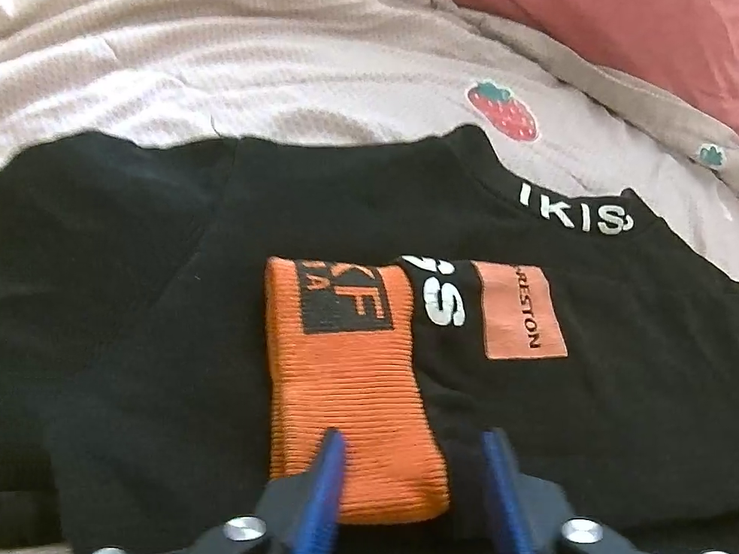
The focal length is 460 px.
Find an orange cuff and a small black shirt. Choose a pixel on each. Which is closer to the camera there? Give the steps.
Orange cuff: pixel (352, 395), depth ≈ 13.7 cm
Small black shirt: pixel (600, 425), depth ≈ 17.6 cm
Compare the depths: 13.7 < 17.6
Closer: orange cuff
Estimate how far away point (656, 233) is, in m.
0.277
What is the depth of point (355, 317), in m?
0.153
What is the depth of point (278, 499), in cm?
8.9
